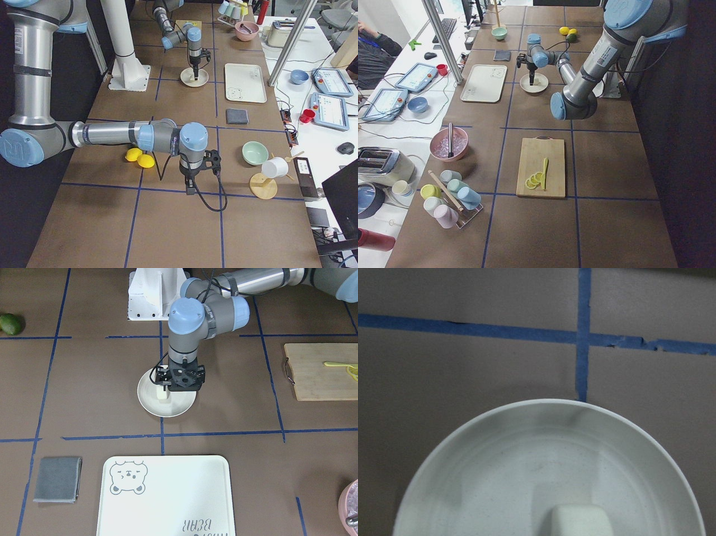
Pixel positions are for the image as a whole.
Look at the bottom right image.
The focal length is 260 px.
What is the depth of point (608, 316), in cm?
20.5
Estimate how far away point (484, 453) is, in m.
0.182
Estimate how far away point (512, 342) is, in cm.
19.9
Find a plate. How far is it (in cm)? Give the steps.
Location: (498, 480)
Edge pixels: (419, 467), (678, 467)
Apparent span = 678 - 419 = 259 px
Physical span: about 17.2 cm
Distance = focal length * physical span / apparent span = 260 * 17.2 / 259 = 17.3 cm
